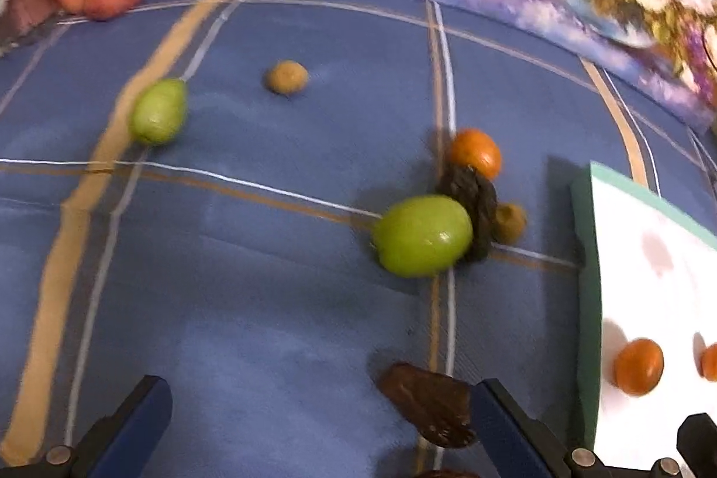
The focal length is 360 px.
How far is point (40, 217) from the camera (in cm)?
19.5
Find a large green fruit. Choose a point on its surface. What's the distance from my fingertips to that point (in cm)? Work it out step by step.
Where the fingertips would meet: pixel (316, 366), depth: about 13.1 cm
Large green fruit: pixel (423, 234), depth: about 16.3 cm
Forward = object depth - fingertip depth = 16.3 - 13.1 = 3.2 cm
Right of the fingertips: about 5.1 cm
Down from the fingertips: about -5.3 cm
Straight-line distance = sqrt(forward^2 + right^2 + down^2) = sqrt(3.2^2 + 5.1^2 + (-5.3)^2) = 8.0 cm
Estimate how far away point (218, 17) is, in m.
0.267
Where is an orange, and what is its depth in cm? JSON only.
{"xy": [475, 150], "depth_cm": 19.3}
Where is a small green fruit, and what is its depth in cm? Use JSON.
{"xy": [160, 110], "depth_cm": 19.1}
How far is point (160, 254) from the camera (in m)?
0.190
